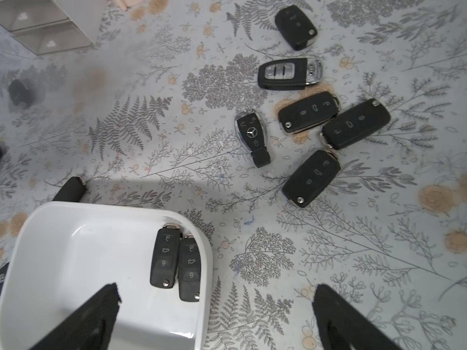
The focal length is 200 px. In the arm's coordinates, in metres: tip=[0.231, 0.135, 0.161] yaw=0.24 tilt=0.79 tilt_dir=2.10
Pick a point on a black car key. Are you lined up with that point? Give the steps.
Black car key: pixel (315, 173)
Going straight down, the gripper lands at: (252, 265)
Error right in the image ≈ 0.075 m
Error up in the image ≈ 0.092 m
Image right, in the arm's axes = (cos(yaw), sin(yaw)) = (cos(0.24), sin(0.24)) = (0.971, 0.238)
Image up, in the arm's axes = (-sin(yaw), cos(yaw)) = (-0.238, 0.971)
Move = error right × image right + error up × image up = 0.075 × (0.971, 0.238) + 0.092 × (-0.238, 0.971) = (0.051, 0.107) m
New position = tip + move = (0.231, 0.135) + (0.051, 0.107) = (0.282, 0.242) m
Length of the move = √(0.051² + 0.107²) = 0.119 m
Lined up (within 0.02 m)? 0.119 ≥ 0.02, so no
